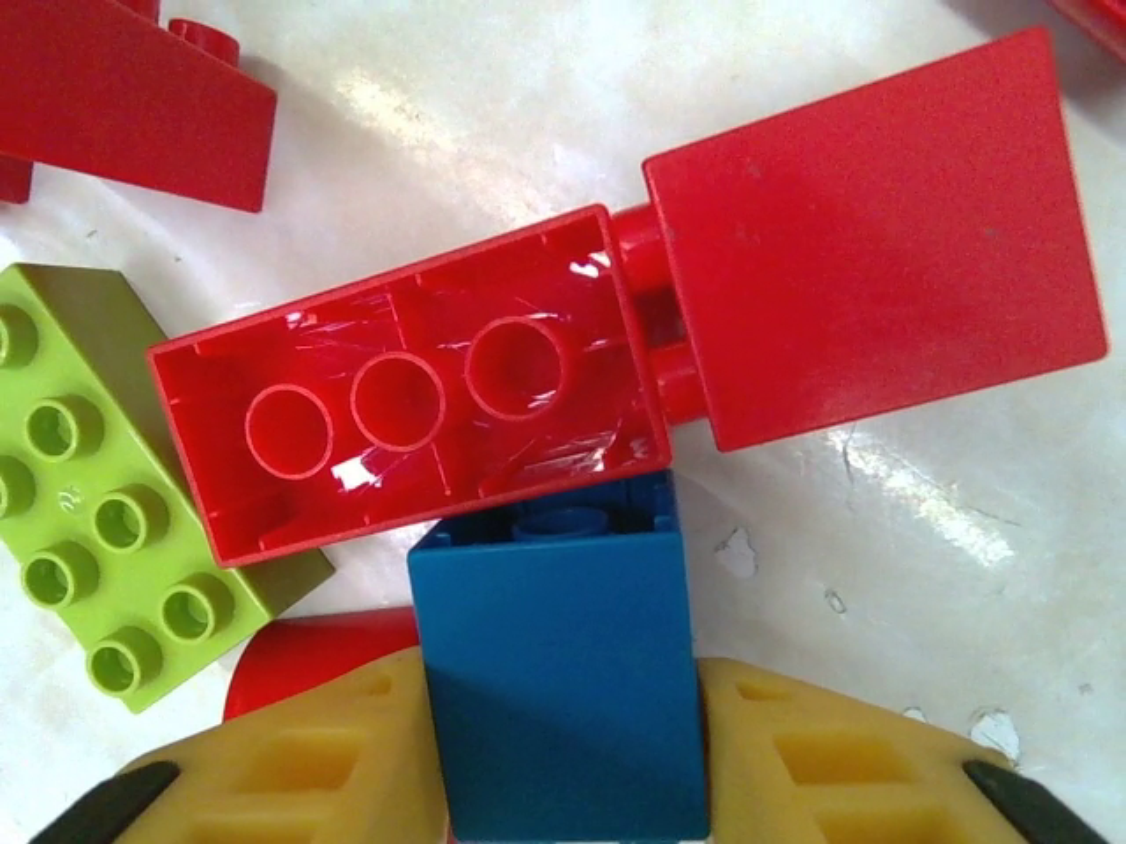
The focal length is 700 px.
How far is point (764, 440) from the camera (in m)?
0.07
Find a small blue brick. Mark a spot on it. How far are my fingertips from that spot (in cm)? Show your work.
Where the fingertips would meet: at (567, 690), depth ≈ 9.3 cm
Small blue brick: at (556, 633), depth ≈ 7.9 cm
Forward = object depth - fingertip depth = 7.9 - 9.3 = -1.4 cm
Right of the fingertips ≈ -0.1 cm
Down from the fingertips ≈ -1.2 cm
Distance = sqrt(forward^2 + right^2 + down^2) = sqrt((-1.4)^2 + (-0.1)^2 + (-1.2)^2) = 1.8 cm
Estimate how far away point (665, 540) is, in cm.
7.5
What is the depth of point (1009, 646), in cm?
10.2
